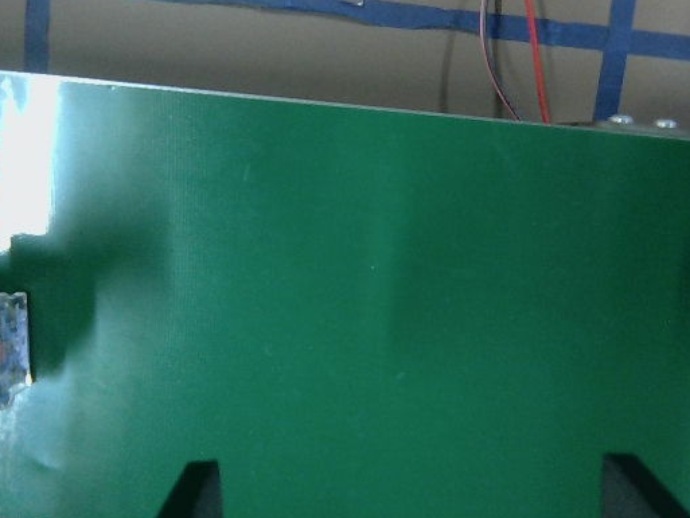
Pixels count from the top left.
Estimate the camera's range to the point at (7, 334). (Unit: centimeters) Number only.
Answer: 19.6
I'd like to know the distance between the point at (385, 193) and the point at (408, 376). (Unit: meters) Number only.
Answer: 0.061
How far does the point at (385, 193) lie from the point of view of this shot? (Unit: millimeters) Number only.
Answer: 193
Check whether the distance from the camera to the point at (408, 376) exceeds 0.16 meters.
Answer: yes
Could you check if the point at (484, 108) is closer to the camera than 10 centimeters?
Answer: no
